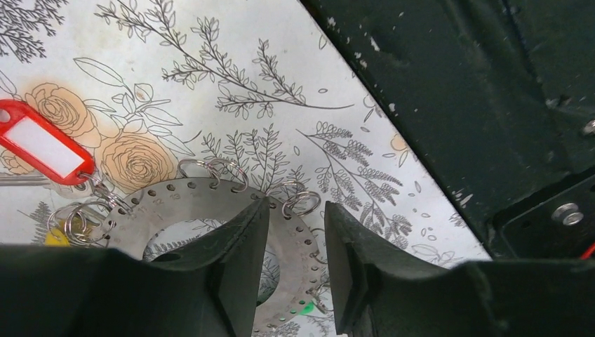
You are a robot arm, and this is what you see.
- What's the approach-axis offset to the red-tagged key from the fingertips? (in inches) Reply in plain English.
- Around 0.8 in forward.
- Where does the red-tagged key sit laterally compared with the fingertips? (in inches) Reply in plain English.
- About 4.8 in left, I think.
